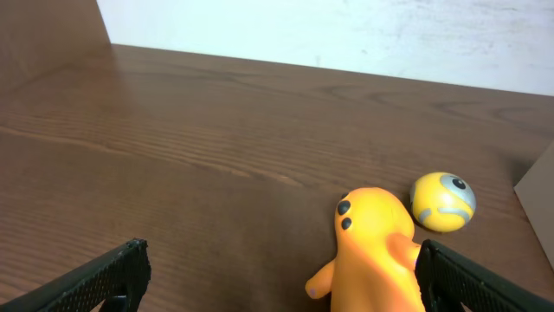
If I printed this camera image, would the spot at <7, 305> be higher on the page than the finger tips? No.
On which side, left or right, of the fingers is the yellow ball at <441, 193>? Compared with the jaws, the yellow ball at <441, 193> is off to the right.
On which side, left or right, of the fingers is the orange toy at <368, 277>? Compared with the jaws, the orange toy at <368, 277> is off to the right.
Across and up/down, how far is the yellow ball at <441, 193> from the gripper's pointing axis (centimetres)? In gripper coordinates, pointing the fingers straight at the yellow ball at <441, 193> calls for a shift of 14.9 cm to the right and 7.0 cm down.
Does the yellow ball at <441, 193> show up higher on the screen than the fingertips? Yes.
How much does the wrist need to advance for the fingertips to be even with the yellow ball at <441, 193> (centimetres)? To be level with the yellow ball at <441, 193>, the gripper must still advance 14.3 cm.
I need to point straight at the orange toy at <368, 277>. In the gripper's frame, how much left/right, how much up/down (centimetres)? The sideways and vertical offset from the gripper's axis to the orange toy at <368, 277> is 6.1 cm to the right and 8.3 cm down.
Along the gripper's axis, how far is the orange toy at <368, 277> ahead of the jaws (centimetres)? The axial distance from the jaws to the orange toy at <368, 277> is 6.2 cm.
